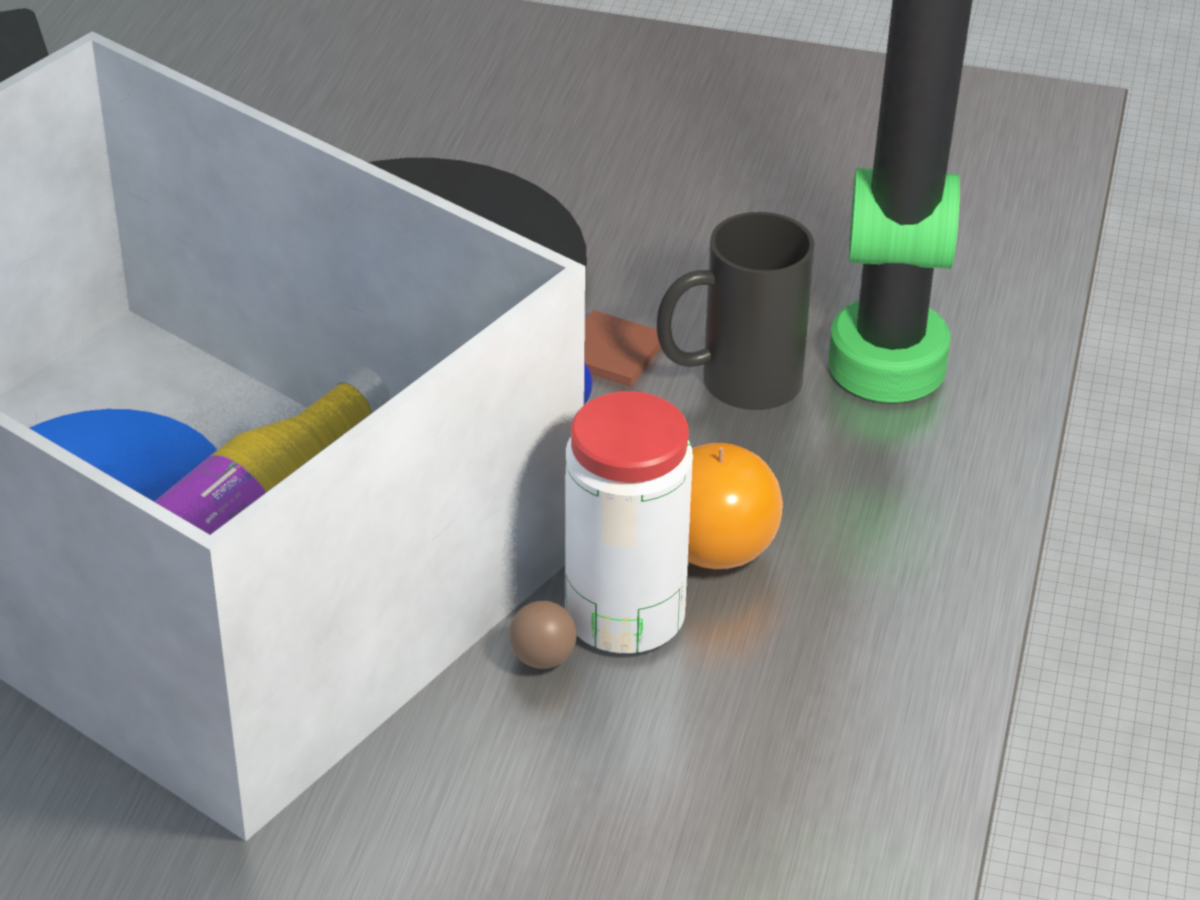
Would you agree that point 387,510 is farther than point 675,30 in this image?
No

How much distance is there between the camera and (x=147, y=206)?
166.3cm

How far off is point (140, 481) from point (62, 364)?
14.1cm

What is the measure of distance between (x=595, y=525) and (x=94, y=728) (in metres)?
0.31

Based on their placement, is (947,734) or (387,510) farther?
(947,734)

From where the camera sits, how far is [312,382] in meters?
1.65

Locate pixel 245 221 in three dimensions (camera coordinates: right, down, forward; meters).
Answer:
(-0.225, -0.145, 1.601)

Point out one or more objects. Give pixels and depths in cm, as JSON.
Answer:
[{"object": "ball", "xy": [542, 634], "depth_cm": 146.7}, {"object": "mug", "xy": [749, 310], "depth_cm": 162.3}]

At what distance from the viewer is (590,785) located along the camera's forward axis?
1.43m

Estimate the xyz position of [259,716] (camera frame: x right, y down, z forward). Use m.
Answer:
(-0.182, 0.142, 1.349)

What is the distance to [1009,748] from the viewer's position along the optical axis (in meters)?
2.31

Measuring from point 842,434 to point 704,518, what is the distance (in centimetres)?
18.2

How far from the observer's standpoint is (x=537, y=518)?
1.51 meters

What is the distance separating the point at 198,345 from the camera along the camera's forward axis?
1713mm

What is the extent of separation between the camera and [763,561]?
61.66 inches

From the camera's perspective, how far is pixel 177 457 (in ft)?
5.28

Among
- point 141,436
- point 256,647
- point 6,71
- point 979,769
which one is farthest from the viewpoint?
point 6,71

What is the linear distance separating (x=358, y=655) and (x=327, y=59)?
0.73 metres
